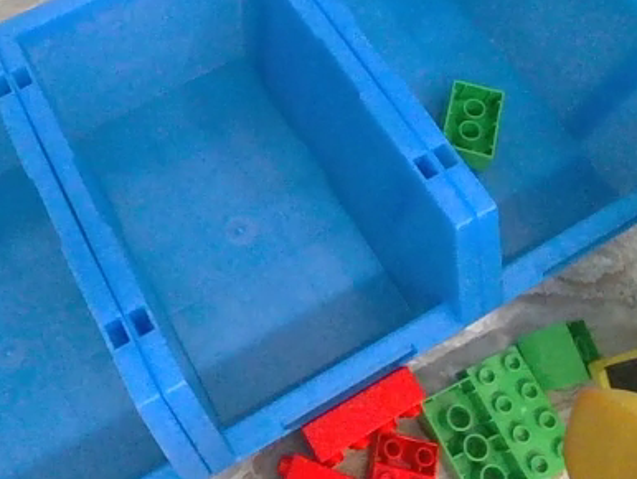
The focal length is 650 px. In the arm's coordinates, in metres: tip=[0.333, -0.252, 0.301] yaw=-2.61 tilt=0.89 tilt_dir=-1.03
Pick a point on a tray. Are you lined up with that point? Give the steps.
Tray: pixel (131, 334)
Going straight down, the gripper lands at: (249, 475)
Gap right in the picture ≈ -0.047 m
Gap up in the picture ≈ 0.050 m
Picture right, in the arm's axes = (cos(yaw), sin(yaw)) = (cos(-2.61), sin(-2.61)) = (-0.862, -0.507)
Picture up, in the arm's axes = (-sin(yaw), cos(yaw)) = (0.507, -0.862)
Move = gap right × picture right + gap up × picture up = -0.047 × (-0.862, -0.507) + 0.050 × (0.507, -0.862) = (0.066, -0.019) m
Goal = tip + move = (0.333, -0.252) + (0.066, -0.019) = (0.399, -0.271) m
Distance to move = √(0.066² + (-0.019)²) = 0.069 m
Lined up (within 0.02 m)? 0.069 ≥ 0.02, so no
